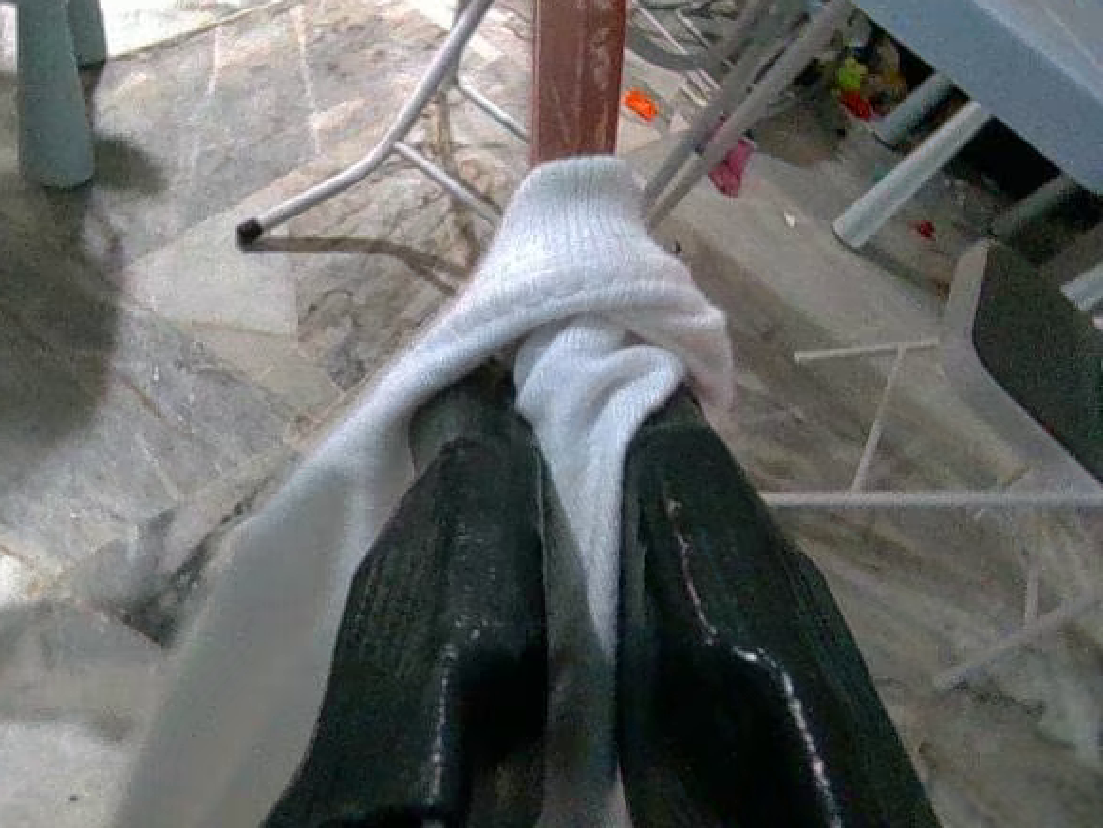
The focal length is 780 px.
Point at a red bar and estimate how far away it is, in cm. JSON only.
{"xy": [579, 31], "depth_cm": 10.3}
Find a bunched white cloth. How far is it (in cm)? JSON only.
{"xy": [595, 287], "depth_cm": 8.4}
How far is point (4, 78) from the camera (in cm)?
103.0
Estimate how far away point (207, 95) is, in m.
1.161
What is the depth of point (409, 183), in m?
1.235
